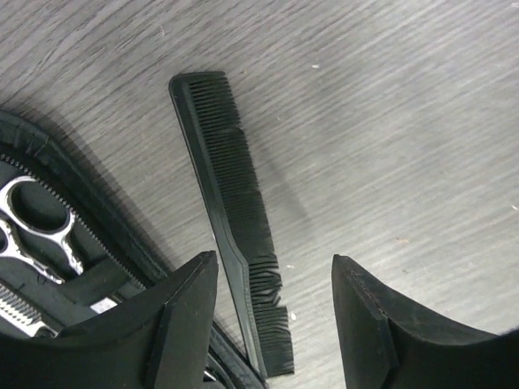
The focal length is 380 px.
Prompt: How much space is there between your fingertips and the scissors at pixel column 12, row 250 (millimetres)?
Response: 106

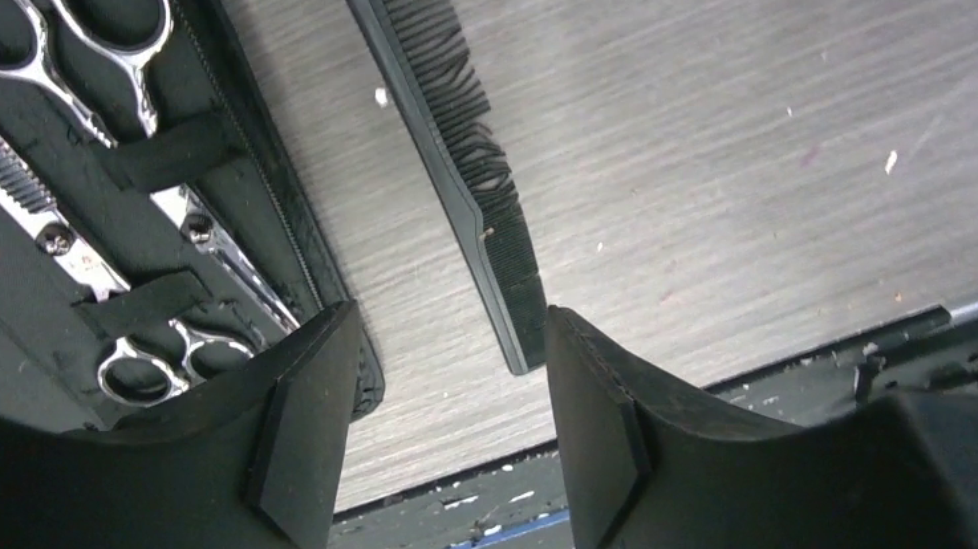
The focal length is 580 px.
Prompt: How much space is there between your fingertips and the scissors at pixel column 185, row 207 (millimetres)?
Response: 82

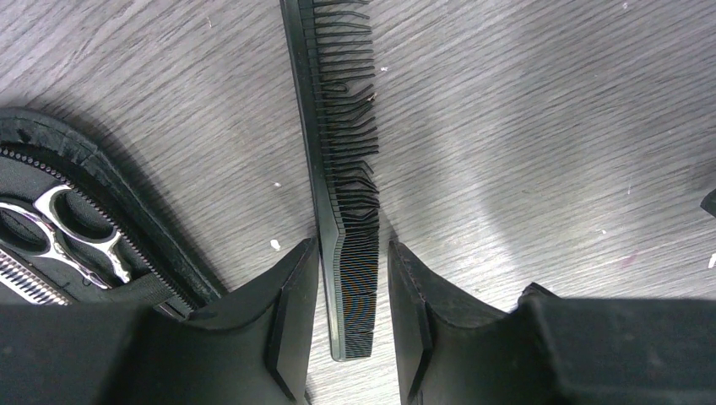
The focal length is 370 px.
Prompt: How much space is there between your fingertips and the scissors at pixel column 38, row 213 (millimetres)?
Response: 115

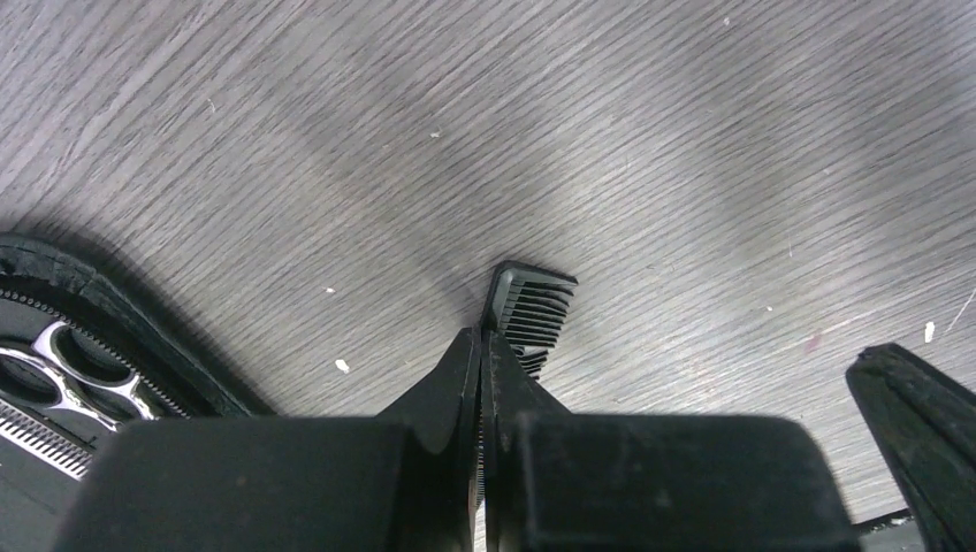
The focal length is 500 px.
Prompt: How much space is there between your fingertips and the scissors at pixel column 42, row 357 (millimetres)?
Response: 127

